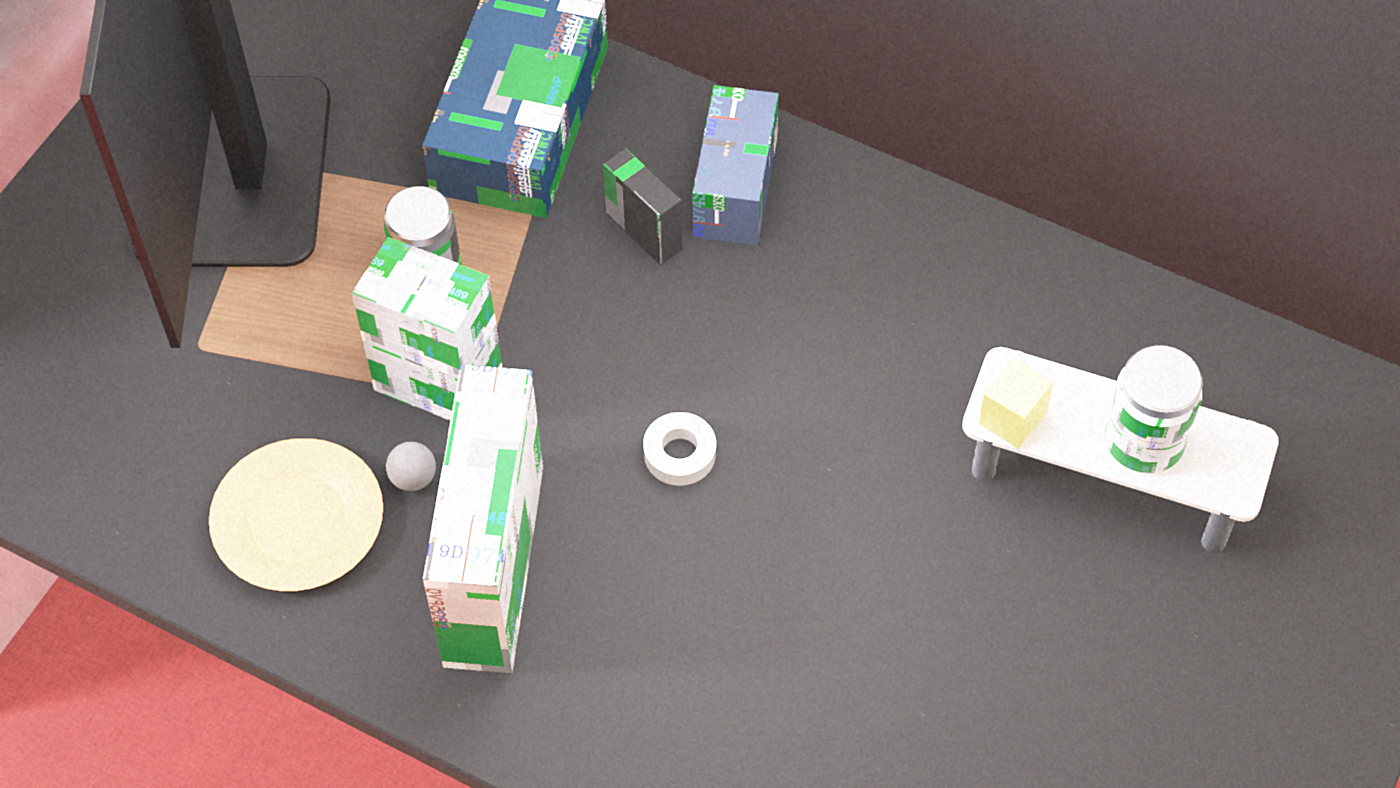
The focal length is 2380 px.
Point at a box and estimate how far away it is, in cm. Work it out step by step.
Position in the image: (516, 102)
Opposite edges: (451, 72), (581, 118)
Apparent span = √((581 - 451)² + (118 - 72)²) = 138 px
Real span ≈ 12.9 cm
Distance from the camera = focal length · real span / apparent span = 2380 · 12.9 / 138 = 222.5 cm
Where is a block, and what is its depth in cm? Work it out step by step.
Position in the image: (1015, 402)
Opposite edges: (996, 434), (1035, 370)
Apparent span = √((1035 - 996)² + (434 - 370)²) = 75 px
Real span ≈ 6.4 cm
Distance from the camera = focal length · real span / apparent span = 2380 · 6.4 / 75 = 203.1 cm
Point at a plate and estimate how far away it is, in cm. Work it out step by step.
Position in the image: (296, 514)
Opposite edges: (213, 542), (378, 487)
Apparent span = √((378 - 213)² + (542 - 487)²) = 174 px
Real span ≈ 14.8 cm
Distance from the camera = focal length · real span / apparent span = 2380 · 14.8 / 174 = 202.4 cm
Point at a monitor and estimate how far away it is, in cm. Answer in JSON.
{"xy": [164, 136], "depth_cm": 195.5}
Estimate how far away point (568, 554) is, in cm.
205.0
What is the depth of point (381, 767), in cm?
271.6
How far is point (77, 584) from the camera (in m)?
2.063
